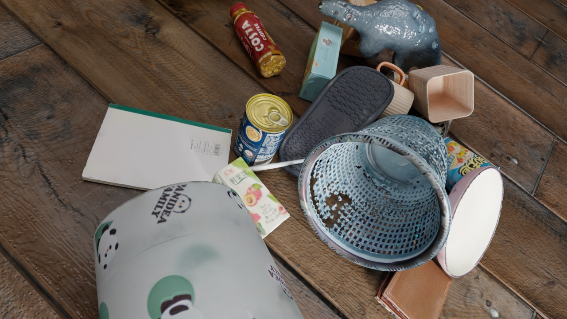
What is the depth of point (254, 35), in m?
0.808
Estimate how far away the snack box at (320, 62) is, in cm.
84.4
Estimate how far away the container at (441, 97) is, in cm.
80.9
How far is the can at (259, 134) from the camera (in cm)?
67.3
